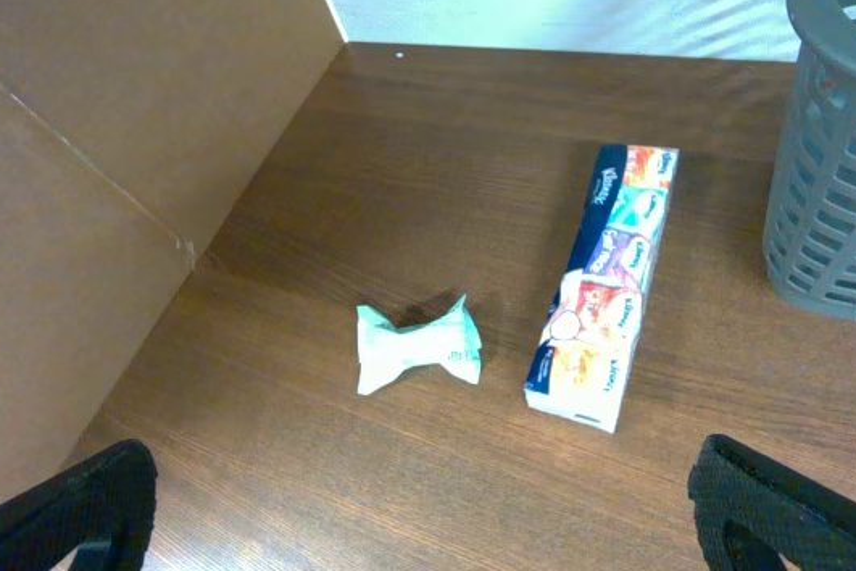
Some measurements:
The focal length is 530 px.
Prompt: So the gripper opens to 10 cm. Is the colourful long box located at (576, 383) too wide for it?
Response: No.

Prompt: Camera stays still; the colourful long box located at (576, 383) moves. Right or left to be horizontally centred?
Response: Left.

